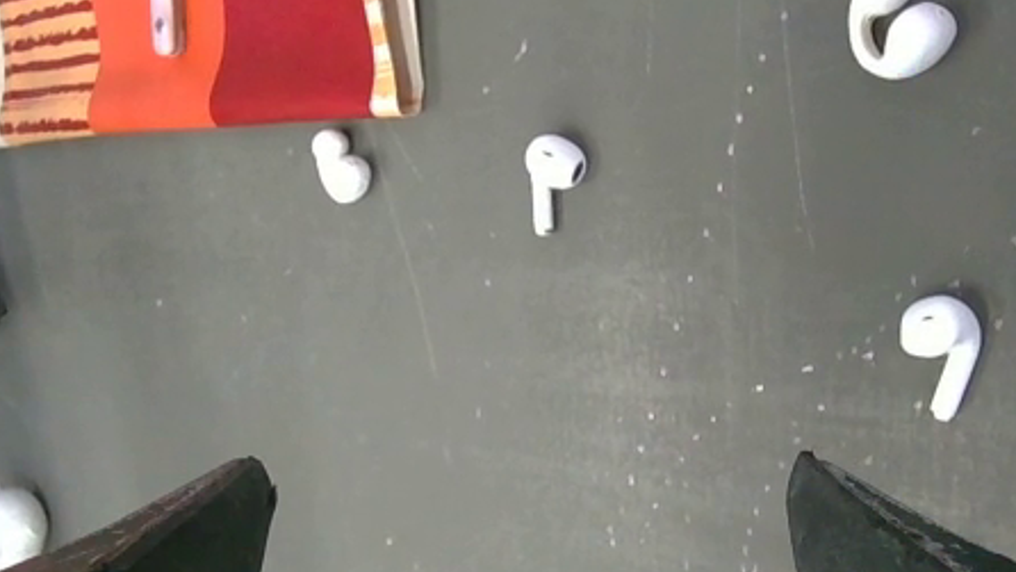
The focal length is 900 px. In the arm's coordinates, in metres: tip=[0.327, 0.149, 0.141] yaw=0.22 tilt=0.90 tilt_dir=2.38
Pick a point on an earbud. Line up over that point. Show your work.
Earbud: at (923, 33)
Going straight down, the gripper lands at: (792, 367)
Offset right in the image ≈ 0.033 m
Offset up in the image ≈ 0.085 m
Image right, in the arm's axes = (cos(yaw), sin(yaw)) = (cos(0.22), sin(0.22)) = (0.976, 0.218)
Image up, in the arm's axes = (-sin(yaw), cos(yaw)) = (-0.218, 0.976)
Move = offset right × image right + offset up × image up = 0.033 × (0.976, 0.218) + 0.085 × (-0.218, 0.976) = (0.014, 0.090) m
New position = tip + move = (0.327, 0.149) + (0.014, 0.090) = (0.341, 0.239) m
Distance to move = √(0.014² + 0.090²) = 0.091 m
Already lined up (within 0.02 m)? 0.091 ≥ 0.02, so no
